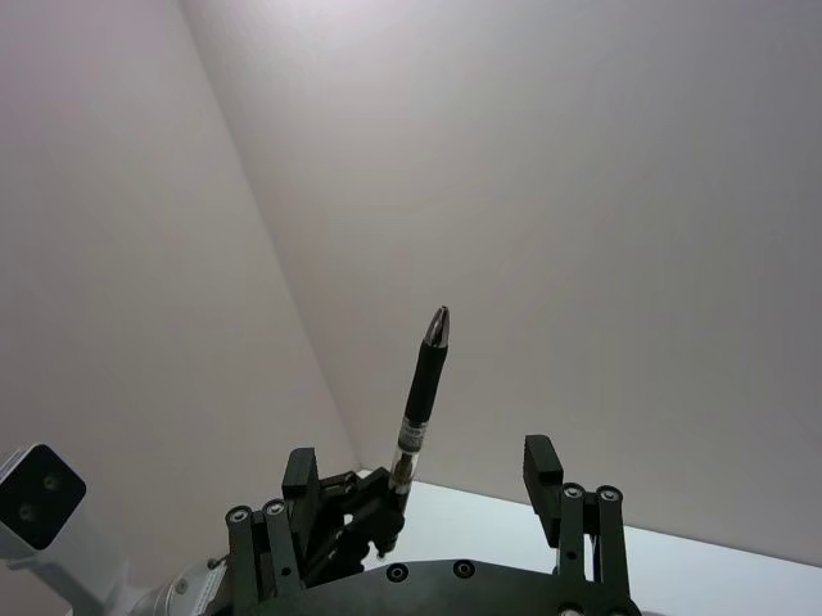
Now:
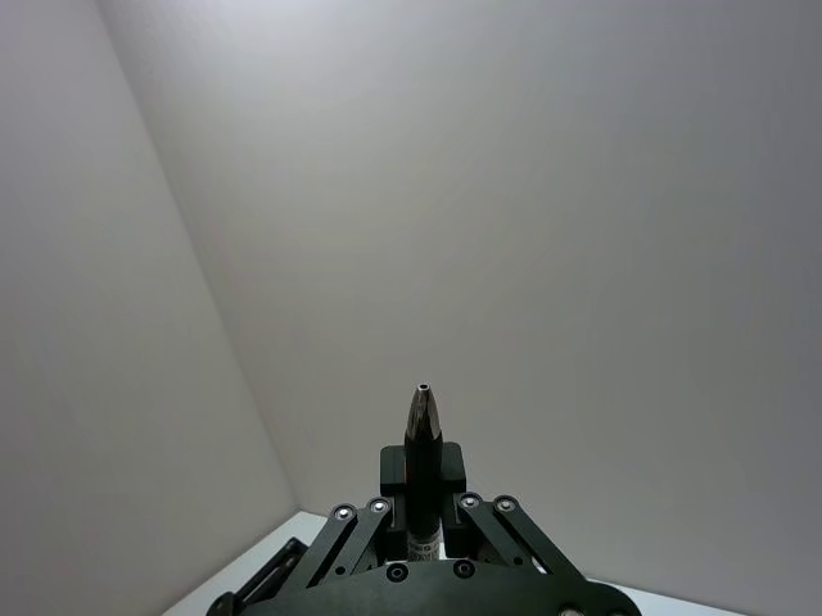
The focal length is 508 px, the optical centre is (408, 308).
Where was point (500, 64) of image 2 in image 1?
[538, 49]
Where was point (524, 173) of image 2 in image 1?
[561, 148]
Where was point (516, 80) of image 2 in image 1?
[553, 62]
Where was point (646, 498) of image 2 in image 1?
[677, 447]
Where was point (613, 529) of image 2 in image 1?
[647, 477]
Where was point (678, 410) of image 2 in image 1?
[705, 363]
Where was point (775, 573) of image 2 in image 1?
[797, 514]
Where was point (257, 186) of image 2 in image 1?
[322, 169]
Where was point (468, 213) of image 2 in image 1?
[511, 187]
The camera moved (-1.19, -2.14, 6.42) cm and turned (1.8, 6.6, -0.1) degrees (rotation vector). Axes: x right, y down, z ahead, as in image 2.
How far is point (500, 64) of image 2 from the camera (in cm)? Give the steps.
Same point in image 1: (538, 49)
Lens distortion: small
Without the rotation = (538, 49) rotated by (-1.8, -6.6, 0.1) degrees = (476, 74)
Disparity in x = 476 − 500 = -24 px
Pixels from centre = 476 − 408 = 68 px
Depth = (focal length × move right − pixels from centre × move ahead) / disparity = (508 × (-1.19) − 68 × 6.42) / (-24) = (-604.52 − 436.56) / (-24) = -1041.08 / (-24) = 43.4 cm
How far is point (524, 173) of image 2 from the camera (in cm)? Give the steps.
Same point in image 1: (561, 148)
Lens distortion: small
Without the rotation = (561, 148) rotated by (-1.8, -6.6, 0.1) degrees = (498, 170)
Disparity in x = 498 − 524 = -26 px
Pixels from centre = 498 − 408 = 90 px
Depth = (focal length × move right − pixels from centre × move ahead) / disparity = (508 × (-1.19) − 90 × 6.42) / (-26) = (-604.52 − 577.8) / (-26) = -1182.32 / (-26) = 45.5 cm
